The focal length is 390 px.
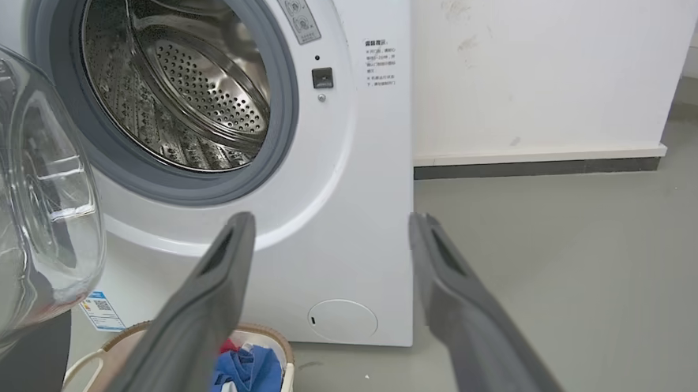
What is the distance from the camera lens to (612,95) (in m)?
0.986

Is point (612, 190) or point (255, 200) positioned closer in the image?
point (255, 200)

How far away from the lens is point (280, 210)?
1.774 ft

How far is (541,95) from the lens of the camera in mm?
999

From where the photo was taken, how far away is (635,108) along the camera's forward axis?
3.271 ft

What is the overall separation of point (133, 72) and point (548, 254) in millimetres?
957

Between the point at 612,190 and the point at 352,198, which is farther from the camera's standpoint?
the point at 612,190

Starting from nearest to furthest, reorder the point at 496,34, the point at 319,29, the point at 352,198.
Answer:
the point at 319,29, the point at 352,198, the point at 496,34

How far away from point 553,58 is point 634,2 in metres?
0.190

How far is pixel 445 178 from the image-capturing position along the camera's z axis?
1.152 metres

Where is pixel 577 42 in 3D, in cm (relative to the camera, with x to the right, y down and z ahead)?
(52.9, -35.8, 92.9)

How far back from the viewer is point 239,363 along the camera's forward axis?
0.549 meters

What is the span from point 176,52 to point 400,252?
25.35 inches

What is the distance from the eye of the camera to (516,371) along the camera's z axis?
0.070m

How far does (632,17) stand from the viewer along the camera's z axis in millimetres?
892

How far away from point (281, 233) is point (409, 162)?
210 mm

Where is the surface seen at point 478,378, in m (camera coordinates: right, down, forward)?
(0.024, 0.035, 0.074)

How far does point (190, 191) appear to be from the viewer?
21.53 inches

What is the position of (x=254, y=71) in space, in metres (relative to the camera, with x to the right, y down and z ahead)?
(-0.201, -0.264, 0.817)

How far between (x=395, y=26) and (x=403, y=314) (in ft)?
1.382

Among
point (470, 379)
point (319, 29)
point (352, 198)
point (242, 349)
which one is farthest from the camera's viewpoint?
point (242, 349)

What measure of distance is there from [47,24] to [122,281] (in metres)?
0.408
